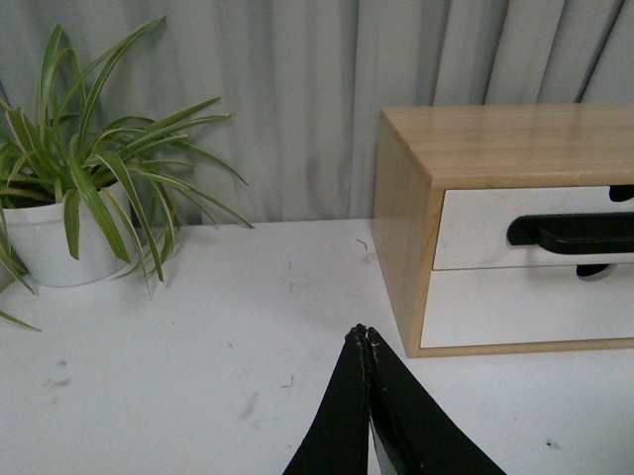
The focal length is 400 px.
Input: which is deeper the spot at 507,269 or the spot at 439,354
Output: the spot at 439,354
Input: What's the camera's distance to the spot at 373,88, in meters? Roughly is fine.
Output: about 0.55 metres
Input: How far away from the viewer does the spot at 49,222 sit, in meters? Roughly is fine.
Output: about 0.46 metres
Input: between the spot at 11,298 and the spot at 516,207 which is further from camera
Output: the spot at 11,298
